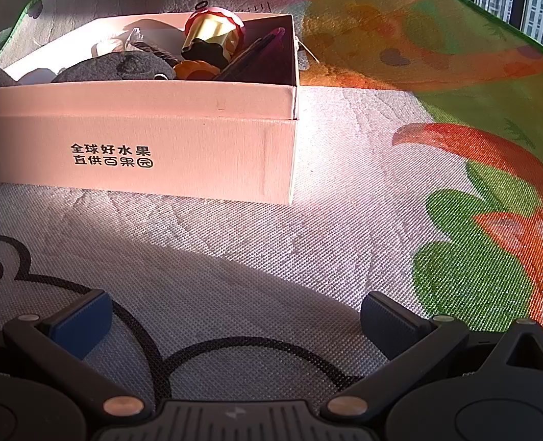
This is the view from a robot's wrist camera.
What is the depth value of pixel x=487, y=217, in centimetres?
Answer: ~21.5 cm
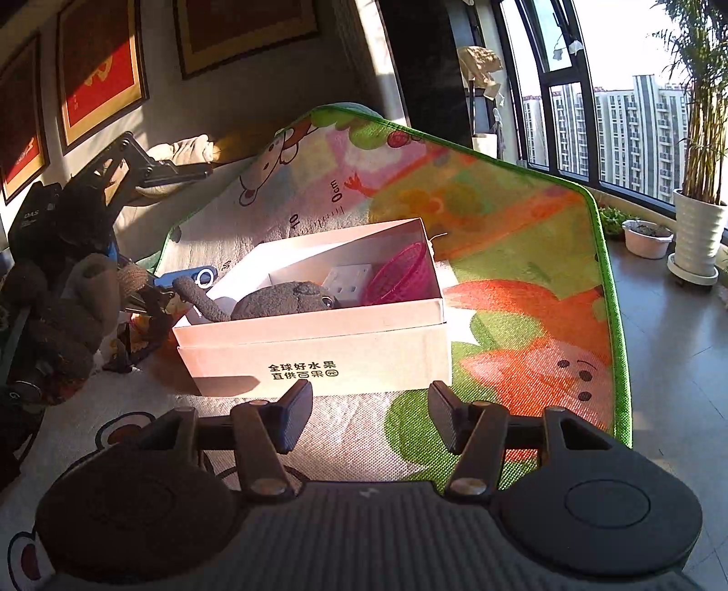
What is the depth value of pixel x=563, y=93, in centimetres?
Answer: ~217.3 cm
